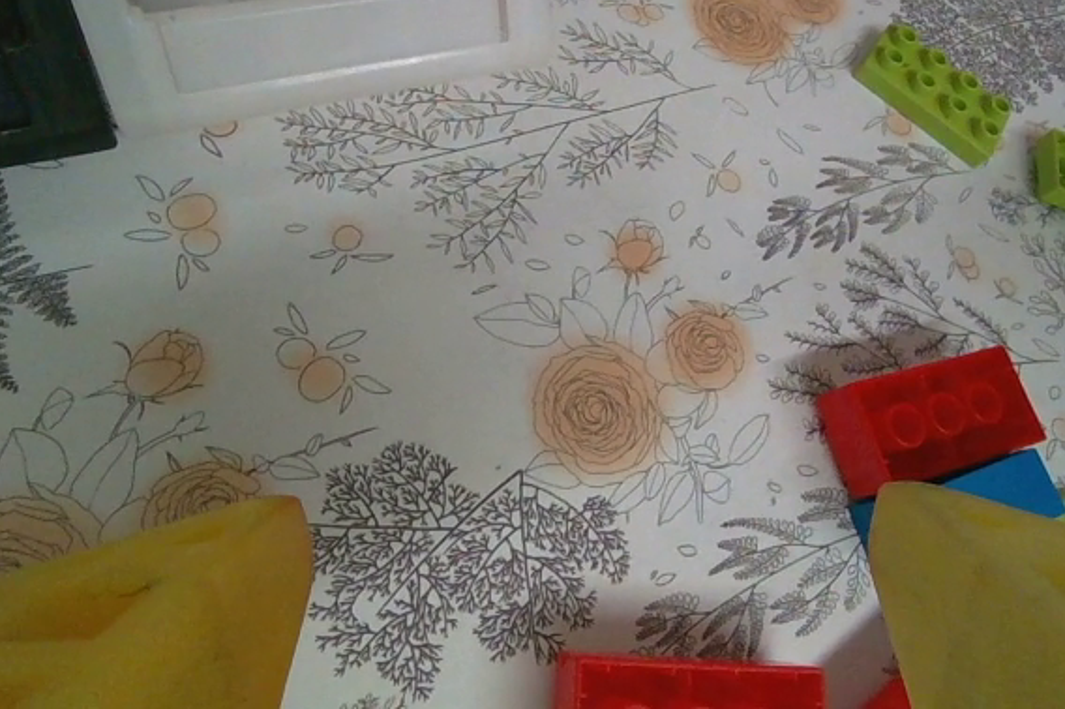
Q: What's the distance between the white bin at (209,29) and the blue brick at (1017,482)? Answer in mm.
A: Around 250 mm
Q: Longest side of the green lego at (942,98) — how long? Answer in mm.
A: Around 62 mm
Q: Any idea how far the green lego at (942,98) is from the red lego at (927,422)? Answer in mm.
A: Around 144 mm
